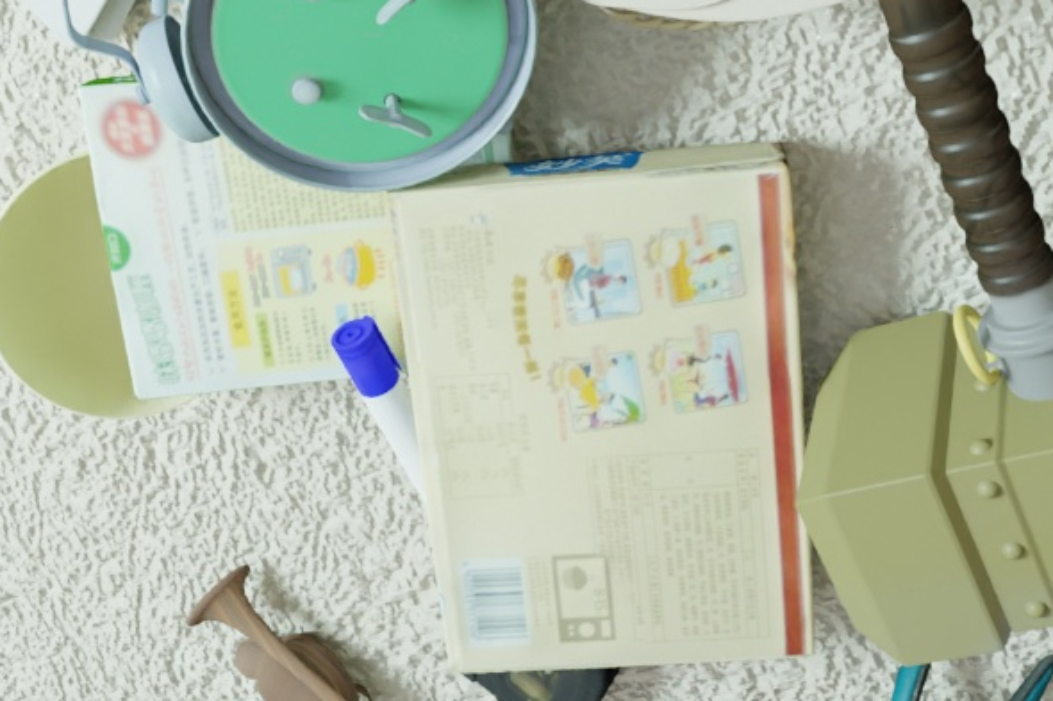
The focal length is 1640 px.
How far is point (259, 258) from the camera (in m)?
0.662
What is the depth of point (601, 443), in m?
0.633
